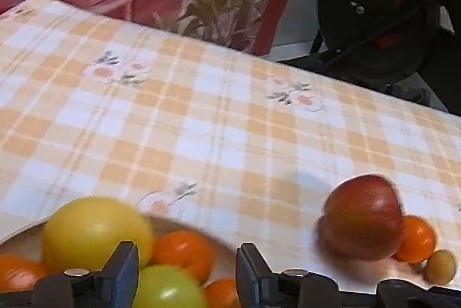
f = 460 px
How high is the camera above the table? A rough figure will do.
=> 235 millimeters
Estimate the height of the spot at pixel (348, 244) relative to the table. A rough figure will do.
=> 24 millimeters
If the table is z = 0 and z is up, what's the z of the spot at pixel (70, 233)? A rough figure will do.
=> 51 millimeters
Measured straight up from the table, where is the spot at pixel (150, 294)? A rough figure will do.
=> 49 millimeters
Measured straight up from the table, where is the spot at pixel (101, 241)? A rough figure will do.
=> 51 millimeters
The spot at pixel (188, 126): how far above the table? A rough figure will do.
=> 0 millimeters
